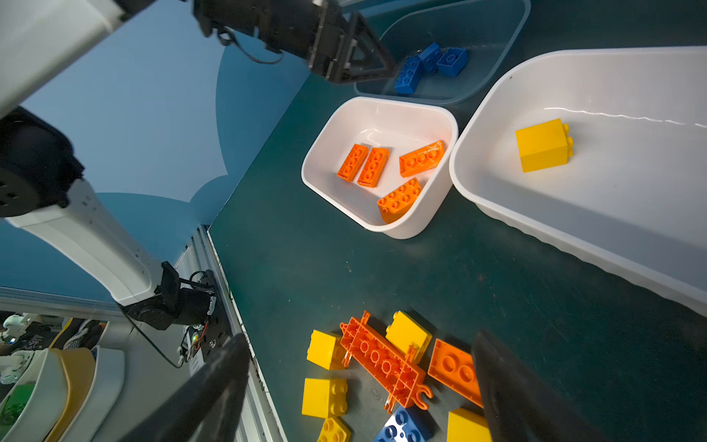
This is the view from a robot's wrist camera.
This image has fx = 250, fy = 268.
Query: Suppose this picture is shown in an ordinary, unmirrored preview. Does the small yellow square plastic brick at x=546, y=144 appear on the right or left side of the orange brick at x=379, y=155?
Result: Right.
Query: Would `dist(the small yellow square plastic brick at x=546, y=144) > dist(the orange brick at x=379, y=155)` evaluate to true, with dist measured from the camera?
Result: No.
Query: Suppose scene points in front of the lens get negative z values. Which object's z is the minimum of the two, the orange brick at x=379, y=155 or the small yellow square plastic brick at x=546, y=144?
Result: The orange brick.
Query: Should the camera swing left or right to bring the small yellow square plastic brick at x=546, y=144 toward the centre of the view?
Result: Right.
